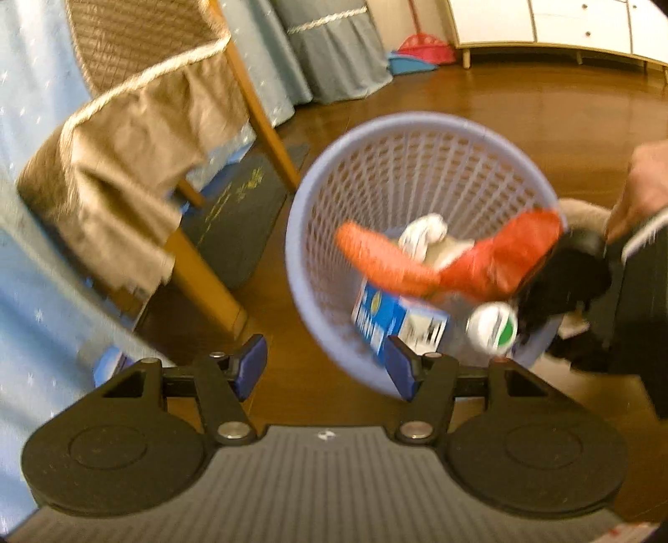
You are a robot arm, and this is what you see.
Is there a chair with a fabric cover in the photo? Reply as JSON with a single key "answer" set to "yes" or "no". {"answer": "yes"}
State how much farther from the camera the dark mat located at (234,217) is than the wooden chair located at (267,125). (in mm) approx. 189 mm
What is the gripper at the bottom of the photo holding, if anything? The gripper isn't holding anything; its jaws are open.
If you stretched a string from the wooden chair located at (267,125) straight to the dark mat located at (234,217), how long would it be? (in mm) approx. 280 mm
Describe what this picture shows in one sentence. A gripper is in front of a light purple plastic basket holding a few items, on a brown floor beside a covered wooden chair and blue curtains.
